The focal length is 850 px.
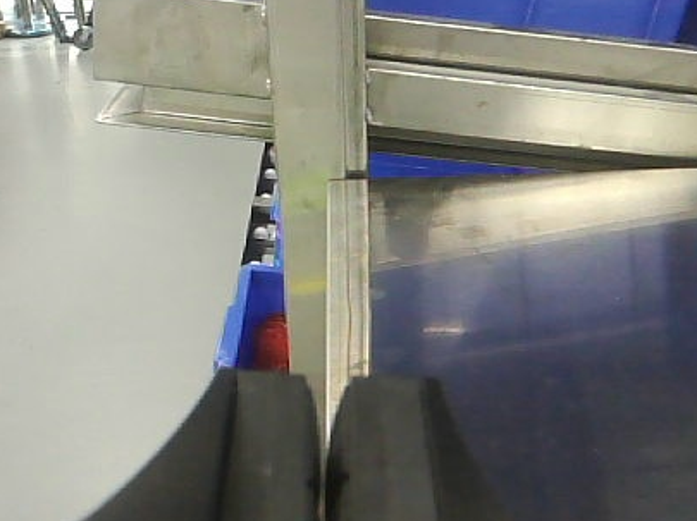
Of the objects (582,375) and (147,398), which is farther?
(147,398)

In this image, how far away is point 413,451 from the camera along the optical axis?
95mm

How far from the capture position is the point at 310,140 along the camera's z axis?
577mm

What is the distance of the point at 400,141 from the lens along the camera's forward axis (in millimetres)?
617

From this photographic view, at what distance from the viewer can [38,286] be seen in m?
1.966

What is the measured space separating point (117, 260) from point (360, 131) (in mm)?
1627

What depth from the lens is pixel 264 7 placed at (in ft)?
1.875

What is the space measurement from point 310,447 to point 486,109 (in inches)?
20.21

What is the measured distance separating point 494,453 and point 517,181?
0.296 meters

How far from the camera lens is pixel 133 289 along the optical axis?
6.416 feet

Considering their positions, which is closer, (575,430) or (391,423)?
(391,423)

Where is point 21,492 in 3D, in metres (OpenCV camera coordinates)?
(-0.537, 0.382, 1.381)

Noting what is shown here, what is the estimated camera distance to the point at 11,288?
6.430 ft

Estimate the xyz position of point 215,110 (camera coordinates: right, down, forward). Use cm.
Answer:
(-9.9, -11.2, 62.6)

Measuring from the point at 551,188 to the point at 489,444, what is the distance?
0.933 ft

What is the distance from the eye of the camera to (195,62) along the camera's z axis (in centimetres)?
60.0

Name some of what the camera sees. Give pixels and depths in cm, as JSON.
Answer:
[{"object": "post", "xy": [312, 129], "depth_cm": 57.5}]

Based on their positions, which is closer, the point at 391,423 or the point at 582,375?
the point at 391,423
